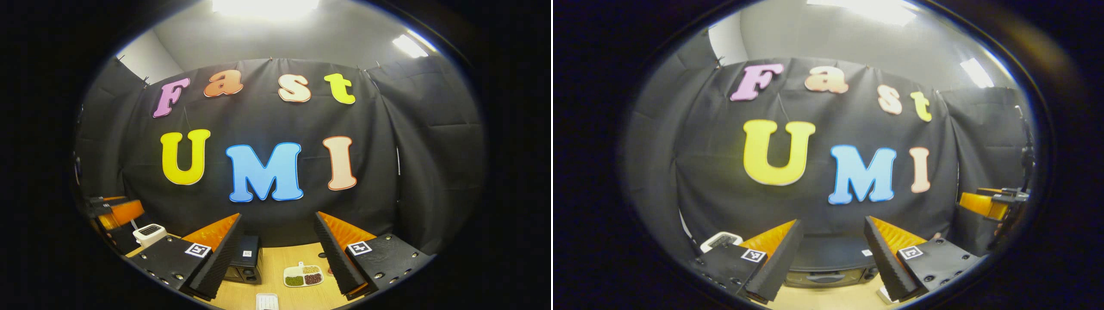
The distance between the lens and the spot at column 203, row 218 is 559 millimeters.
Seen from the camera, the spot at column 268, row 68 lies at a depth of 671 millimeters.
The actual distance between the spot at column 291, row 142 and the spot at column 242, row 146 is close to 220 millimeters.
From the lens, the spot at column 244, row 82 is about 633 millimeters away.
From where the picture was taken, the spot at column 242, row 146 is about 598 millimeters away.
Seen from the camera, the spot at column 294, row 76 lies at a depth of 677 millimeters.
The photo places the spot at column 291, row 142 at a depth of 623 millimeters.
